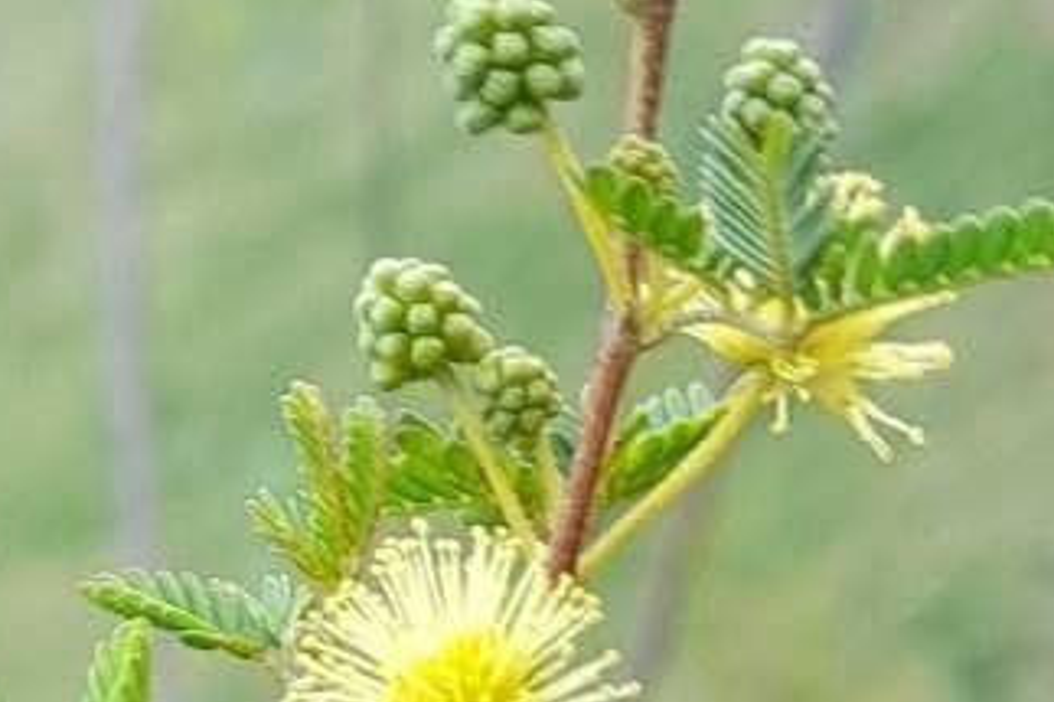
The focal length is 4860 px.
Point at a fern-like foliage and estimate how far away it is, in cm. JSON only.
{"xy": [967, 249], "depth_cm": 29.8}
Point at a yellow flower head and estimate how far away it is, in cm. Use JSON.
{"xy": [455, 674], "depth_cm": 29.8}
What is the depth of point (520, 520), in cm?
30.6
